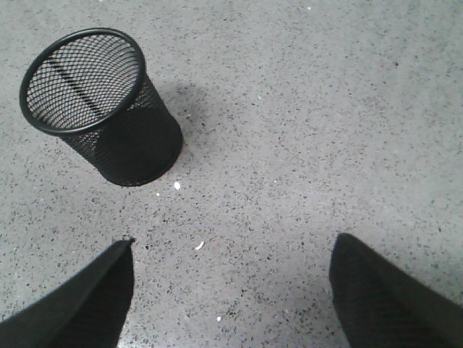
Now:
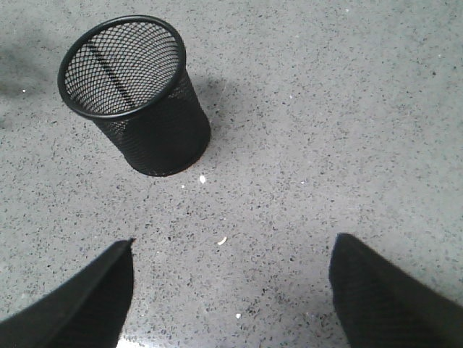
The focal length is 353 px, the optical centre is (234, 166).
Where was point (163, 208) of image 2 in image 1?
[140, 217]
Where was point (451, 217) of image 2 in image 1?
[420, 204]
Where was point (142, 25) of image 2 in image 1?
[102, 37]
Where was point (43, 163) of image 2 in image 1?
[17, 182]
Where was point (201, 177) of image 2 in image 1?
[175, 183]
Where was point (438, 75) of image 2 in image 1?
[401, 65]
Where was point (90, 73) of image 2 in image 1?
[54, 89]
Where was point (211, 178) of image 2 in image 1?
[186, 184]
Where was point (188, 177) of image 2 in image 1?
[163, 184]
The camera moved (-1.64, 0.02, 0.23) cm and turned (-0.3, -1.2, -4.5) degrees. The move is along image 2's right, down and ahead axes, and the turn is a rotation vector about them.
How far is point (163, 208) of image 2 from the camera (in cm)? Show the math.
In image 1: (140, 217)
Lens distortion: small
Without the rotation = (140, 217) rotated by (0.3, 1.2, 4.5) degrees = (144, 208)
Parallax in x = 144 − 163 = -19 px
Pixels from centre = 144 − 234 = -90 px
Depth = (focal length × move right − pixels from centre × move ahead) ÷ parallax = (353 × (-1.64) − (-90) × 0.23) ÷ (-19) = (-578.92 − (-20.7)) ÷ (-19) = -558.22 ÷ (-19) = 29.4 cm
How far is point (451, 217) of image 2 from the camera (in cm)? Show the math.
In image 1: (420, 204)
Lens distortion: small
Without the rotation = (420, 204) rotated by (0.3, 1.2, 4.5) degrees = (426, 217)
Parallax in x = 426 − 451 = -25 px
Pixels from centre = 426 − 234 = 192 px
Depth = (focal length × move right − pixels from centre × move ahead) ÷ parallax = (353 × (-1.64) − 192 × 0.23) ÷ (-25) = (-578.92 − 44.16) ÷ (-25) = -623.08 ÷ (-25) = 24.9 cm
